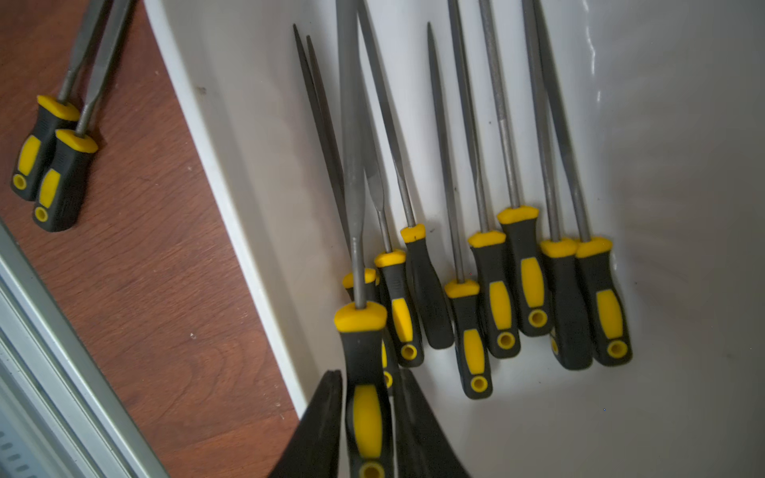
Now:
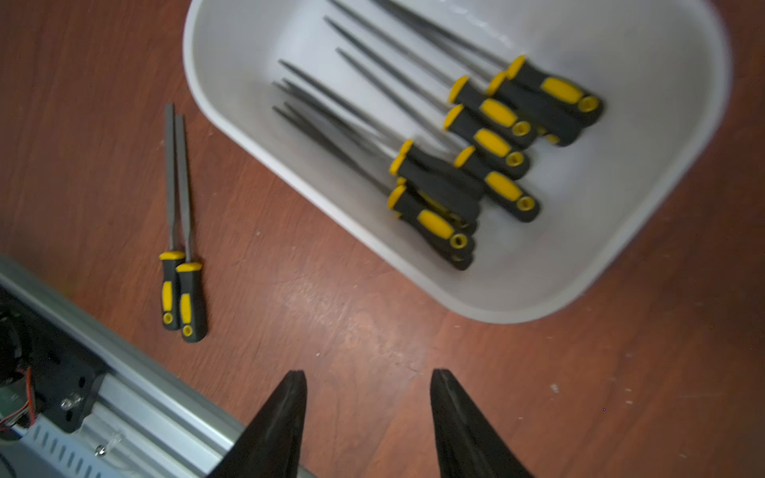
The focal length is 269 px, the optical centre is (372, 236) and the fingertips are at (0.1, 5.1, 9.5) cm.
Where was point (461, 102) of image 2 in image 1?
[507, 234]
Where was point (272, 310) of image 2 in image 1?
[164, 259]
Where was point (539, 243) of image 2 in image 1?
[467, 421]
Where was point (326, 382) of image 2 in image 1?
[185, 362]
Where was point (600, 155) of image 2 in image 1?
[588, 396]
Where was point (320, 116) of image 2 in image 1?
[350, 102]
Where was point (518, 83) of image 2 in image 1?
[579, 267]
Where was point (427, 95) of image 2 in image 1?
[483, 186]
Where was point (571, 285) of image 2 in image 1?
out of view
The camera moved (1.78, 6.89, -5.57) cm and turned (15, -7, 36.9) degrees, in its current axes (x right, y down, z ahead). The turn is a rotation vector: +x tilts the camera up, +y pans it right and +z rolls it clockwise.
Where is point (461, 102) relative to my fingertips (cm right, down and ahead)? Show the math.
Same point in image 1: (507, 234)
Lens distortion: small, but non-square pixels can throw off triangulation
Depth by eye: about 17.9 cm
Right of the camera: about 5.9 cm
Down from the camera: about -8.3 cm
From the fingertips = (right, down, depth) - fingertips = (5.9, -8.3, 17.9) - (0.1, 5.1, 9.5) = (5.8, -13.4, 8.4) cm
Would the fingertips close on that exact spot? no
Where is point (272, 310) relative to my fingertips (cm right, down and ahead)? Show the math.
Same point in image 1: (164, 259)
Lens distortion: small
Without the rotation = (164, 259) rotated by (-15, 7, -36.9) degrees = (268, 443)
Parallax in y = 443 - 310 = 133 px
Pixels from centre = 443 - 236 = 207 px
Depth = (focal length * move down - pixels from centre * move ahead) / parallax = (269 * 6.89 - 207 * (-5.57)) / 133 = (1853.41 - (-1152.99)) / 133 = 3006.4 / 133 = 22.6 cm
Right of the camera: about -8.4 cm
Down from the camera: about 5.8 cm
From the fingertips = (right, down, depth) - fingertips = (-8.4, 5.8, 22.6) - (0.1, 5.1, 9.5) = (-8.5, 0.7, 13.1) cm
Would the fingertips close on that exact spot? no
